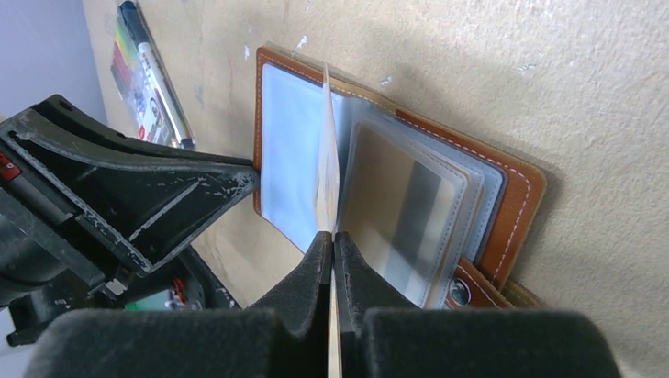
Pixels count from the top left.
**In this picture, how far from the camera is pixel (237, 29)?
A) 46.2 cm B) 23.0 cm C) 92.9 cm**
B)

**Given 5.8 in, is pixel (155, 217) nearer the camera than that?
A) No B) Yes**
A)

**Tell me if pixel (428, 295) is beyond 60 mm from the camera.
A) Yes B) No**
A)

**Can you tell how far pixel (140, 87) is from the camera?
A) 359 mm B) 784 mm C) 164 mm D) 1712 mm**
A)

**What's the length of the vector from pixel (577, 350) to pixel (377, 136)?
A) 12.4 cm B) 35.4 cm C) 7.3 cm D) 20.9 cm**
A)

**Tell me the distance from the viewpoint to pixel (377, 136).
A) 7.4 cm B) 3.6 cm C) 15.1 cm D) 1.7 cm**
C)

